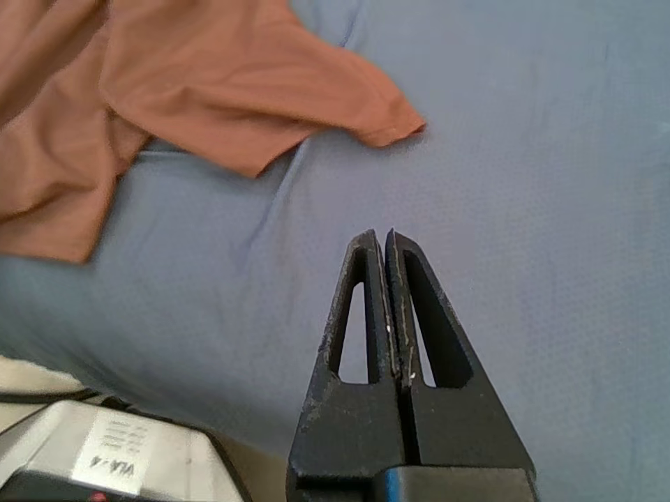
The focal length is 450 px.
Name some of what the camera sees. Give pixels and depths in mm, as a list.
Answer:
- shorts (174, 83): 476 mm

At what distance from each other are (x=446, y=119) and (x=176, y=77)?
0.959ft

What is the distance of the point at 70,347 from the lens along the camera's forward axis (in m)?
0.417

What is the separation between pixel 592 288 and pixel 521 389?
117mm

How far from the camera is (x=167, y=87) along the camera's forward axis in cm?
47.2

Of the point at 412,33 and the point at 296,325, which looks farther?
the point at 412,33

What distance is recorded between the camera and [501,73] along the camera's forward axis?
0.514 m

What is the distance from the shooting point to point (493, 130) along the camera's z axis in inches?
18.67

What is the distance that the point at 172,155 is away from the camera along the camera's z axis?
46.9 cm

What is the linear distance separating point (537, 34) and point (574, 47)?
0.153 feet

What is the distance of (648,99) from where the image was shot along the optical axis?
0.498m

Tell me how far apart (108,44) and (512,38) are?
18.44 inches

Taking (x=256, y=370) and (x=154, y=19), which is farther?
(x=154, y=19)

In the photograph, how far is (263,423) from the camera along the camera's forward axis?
1.223 ft

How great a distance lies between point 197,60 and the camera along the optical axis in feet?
1.603

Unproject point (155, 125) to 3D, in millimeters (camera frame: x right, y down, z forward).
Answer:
(-179, -126, 450)

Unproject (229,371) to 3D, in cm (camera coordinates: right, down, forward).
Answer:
(-8.7, 10.0, 37.2)

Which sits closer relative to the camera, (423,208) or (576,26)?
(423,208)
